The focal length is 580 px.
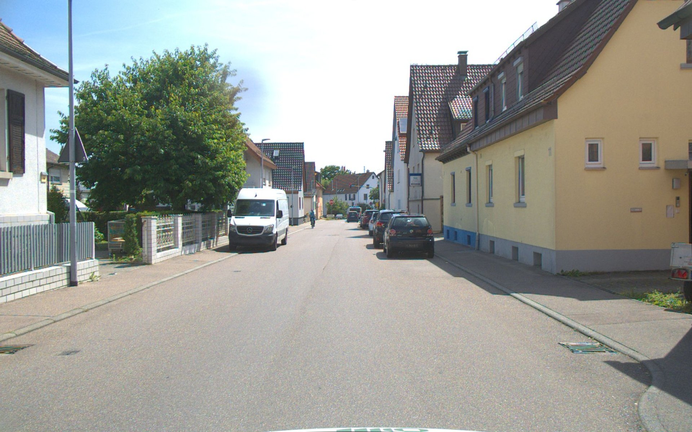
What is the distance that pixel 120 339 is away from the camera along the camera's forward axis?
752 cm

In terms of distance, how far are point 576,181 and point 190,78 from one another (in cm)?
1645

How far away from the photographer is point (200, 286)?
42.1ft

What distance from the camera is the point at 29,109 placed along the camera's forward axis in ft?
42.8

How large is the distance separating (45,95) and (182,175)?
8663 mm

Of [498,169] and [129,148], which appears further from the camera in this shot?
[129,148]

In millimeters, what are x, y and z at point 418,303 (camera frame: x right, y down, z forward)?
(1141, 1471, 9892)

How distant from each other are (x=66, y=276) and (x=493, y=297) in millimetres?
8800

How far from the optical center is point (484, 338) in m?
7.11

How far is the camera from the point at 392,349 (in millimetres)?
6564

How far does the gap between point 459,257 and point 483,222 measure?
2.91m

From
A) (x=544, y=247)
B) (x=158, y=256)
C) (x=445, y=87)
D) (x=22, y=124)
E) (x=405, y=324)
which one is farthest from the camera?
(x=445, y=87)

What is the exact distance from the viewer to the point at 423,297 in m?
10.6

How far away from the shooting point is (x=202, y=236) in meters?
24.6

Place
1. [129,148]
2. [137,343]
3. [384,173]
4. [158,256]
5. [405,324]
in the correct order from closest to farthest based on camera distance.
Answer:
[137,343]
[405,324]
[158,256]
[129,148]
[384,173]

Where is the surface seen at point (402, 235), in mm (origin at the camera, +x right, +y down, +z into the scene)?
(1717, 738, 19514)

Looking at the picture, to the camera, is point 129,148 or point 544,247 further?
point 129,148

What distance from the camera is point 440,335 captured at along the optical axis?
726 cm

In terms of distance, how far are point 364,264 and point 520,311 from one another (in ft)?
27.0

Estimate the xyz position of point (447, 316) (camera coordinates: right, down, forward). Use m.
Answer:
(1.42, 1.47, 8.64)

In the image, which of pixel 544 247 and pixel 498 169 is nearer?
pixel 544 247

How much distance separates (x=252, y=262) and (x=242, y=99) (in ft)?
34.9

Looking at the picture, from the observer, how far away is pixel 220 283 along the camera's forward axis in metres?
13.3
